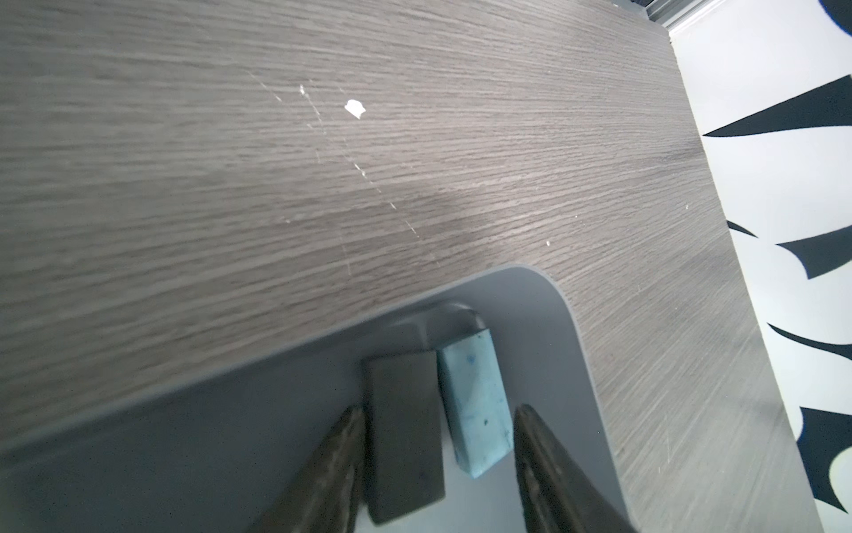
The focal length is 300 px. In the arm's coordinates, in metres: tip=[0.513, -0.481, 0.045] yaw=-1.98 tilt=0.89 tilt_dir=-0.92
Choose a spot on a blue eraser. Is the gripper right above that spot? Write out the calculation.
Blue eraser: pixel (468, 369)
Going straight down, the gripper lands at: (433, 424)
Gap right in the image ≈ 0.014 m
Gap up in the image ≈ 0.015 m
Image right, in the arm's axes = (cos(yaw), sin(yaw)) = (cos(-1.98), sin(-1.98)) = (-0.398, -0.917)
Image up, in the arm's axes = (-sin(yaw), cos(yaw)) = (0.917, -0.398)
Move = gap right × image right + gap up × image up = 0.014 × (-0.398, -0.917) + 0.015 × (0.917, -0.398) = (0.008, -0.019) m
Goal = tip + move = (0.513, -0.481) + (0.008, -0.019) = (0.521, -0.500) m
Distance to move = √(0.008² + (-0.019)²) = 0.021 m
Lined up (within 0.02 m)? 0.021 ≥ 0.02, so no
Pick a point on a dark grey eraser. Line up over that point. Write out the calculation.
Dark grey eraser: pixel (404, 398)
Going straight down, the gripper lands at: (433, 424)
Gap right in the image ≈ -0.011 m
Gap up in the image ≈ 0.008 m
Image right, in the arm's axes = (cos(yaw), sin(yaw)) = (cos(-1.98), sin(-1.98)) = (-0.398, -0.917)
Image up, in the arm's axes = (-sin(yaw), cos(yaw)) = (0.917, -0.398)
Move = gap right × image right + gap up × image up = -0.011 × (-0.398, -0.917) + 0.008 × (0.917, -0.398) = (0.012, 0.007) m
Goal = tip + move = (0.513, -0.481) + (0.012, 0.007) = (0.525, -0.474) m
Distance to move = √(0.012² + 0.007²) = 0.014 m
Lined up already (within 0.02 m)? 0.014 < 0.02, so yes
